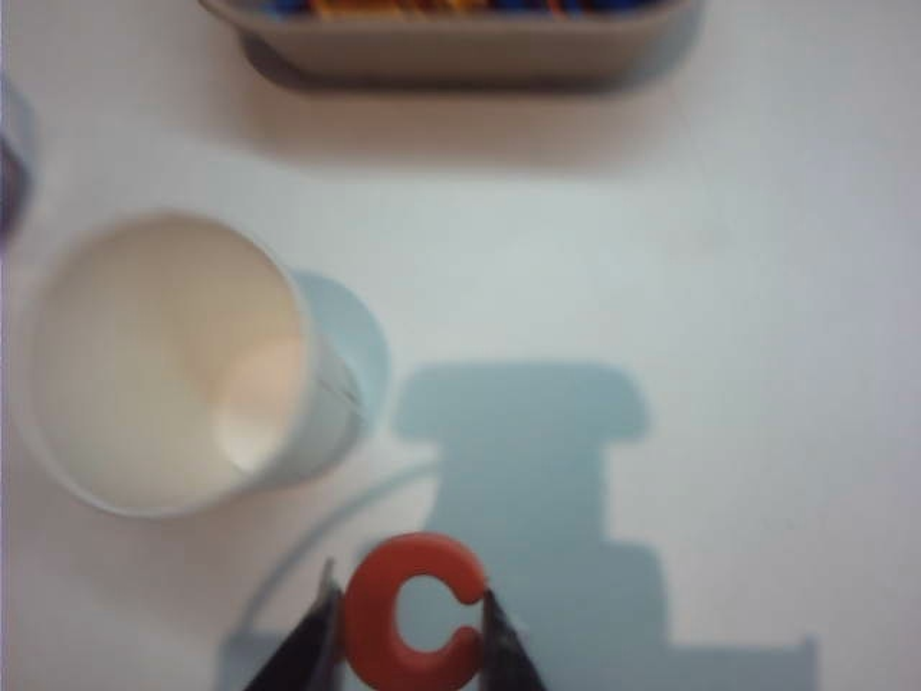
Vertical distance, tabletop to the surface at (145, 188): 0.0 cm
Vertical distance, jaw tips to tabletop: 12.9 cm
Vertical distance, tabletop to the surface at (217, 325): 3.0 cm
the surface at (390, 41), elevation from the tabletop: 4.0 cm
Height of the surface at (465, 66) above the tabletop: 2.0 cm
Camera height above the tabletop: 22.9 cm
